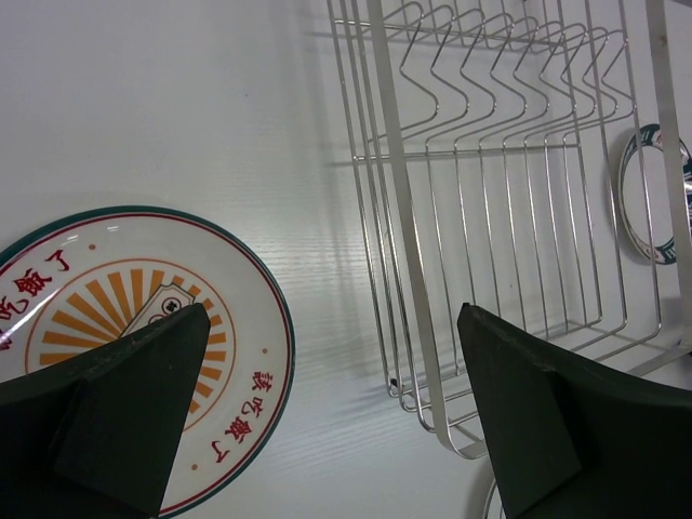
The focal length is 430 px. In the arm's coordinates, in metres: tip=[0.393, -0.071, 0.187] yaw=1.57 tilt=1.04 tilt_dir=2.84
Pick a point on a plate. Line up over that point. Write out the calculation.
Plate: pixel (102, 273)
Going straight down, the gripper lands at: (233, 307)
Offset right in the picture ≈ -0.083 m
Offset up in the picture ≈ 0.023 m
Picture right, in the arm's axes = (cos(yaw), sin(yaw)) = (cos(1.57), sin(1.57)) = (0.001, 1.000)
Picture up, in the arm's axes = (-sin(yaw), cos(yaw)) = (-1.000, 0.001)
Move = offset right × picture right + offset up × picture up = -0.083 × (0.001, 1.000) + 0.023 × (-1.000, 0.001) = (-0.023, -0.083) m
Goal = tip + move = (0.393, -0.071) + (-0.023, -0.083) = (0.370, -0.154) m
Distance to move = √((-0.023)² + (-0.083)²) = 0.086 m
Already lined up (within 0.02 m)? 0.086 ≥ 0.02, so no
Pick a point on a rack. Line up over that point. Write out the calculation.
Rack: pixel (462, 197)
Going straight down, the gripper lands at: (233, 307)
Offset right in the picture ≈ 0.214 m
Offset up in the picture ≈ 0.101 m
Picture right, in the arm's axes = (cos(yaw), sin(yaw)) = (cos(1.57), sin(1.57)) = (0.001, 1.000)
Picture up, in the arm's axes = (-sin(yaw), cos(yaw)) = (-1.000, 0.001)
Move = offset right × picture right + offset up × picture up = 0.214 × (0.001, 1.000) + 0.101 × (-1.000, 0.001) = (-0.101, 0.214) m
Goal = tip + move = (0.393, -0.071) + (-0.101, 0.214) = (0.292, 0.143) m
Distance to move = √((-0.101)² + 0.214²) = 0.237 m
Already lined up (within 0.02 m)? 0.237 ≥ 0.02, so no
